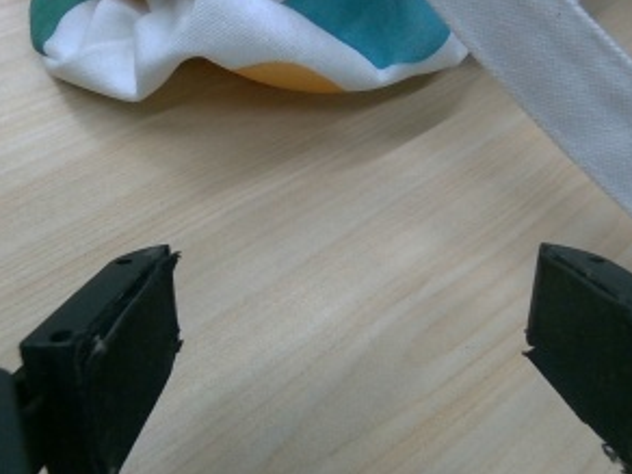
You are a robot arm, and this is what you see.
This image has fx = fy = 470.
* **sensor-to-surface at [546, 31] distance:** 11.8 cm.
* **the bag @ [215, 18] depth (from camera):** 13.6 cm.
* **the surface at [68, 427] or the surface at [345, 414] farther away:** The surface at [345, 414].
